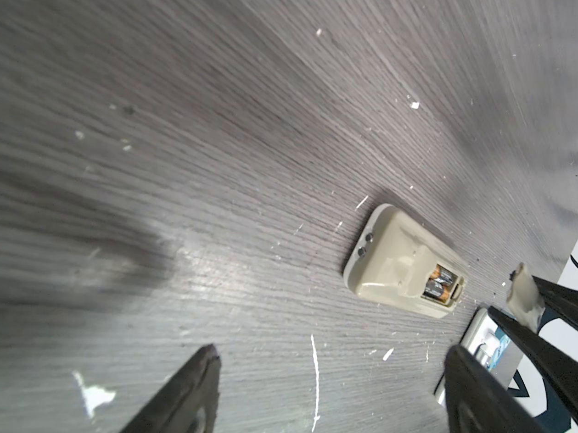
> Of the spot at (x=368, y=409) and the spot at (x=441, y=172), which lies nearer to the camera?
The spot at (x=441, y=172)
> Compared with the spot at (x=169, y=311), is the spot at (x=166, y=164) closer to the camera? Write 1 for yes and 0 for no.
1
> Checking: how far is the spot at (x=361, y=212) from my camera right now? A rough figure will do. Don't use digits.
Sixteen centimetres
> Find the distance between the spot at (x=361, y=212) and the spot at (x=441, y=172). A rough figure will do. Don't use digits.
Seven centimetres
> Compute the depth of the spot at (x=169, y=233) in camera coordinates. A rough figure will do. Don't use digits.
Eleven centimetres
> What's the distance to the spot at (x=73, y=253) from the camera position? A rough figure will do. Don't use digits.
Ten centimetres
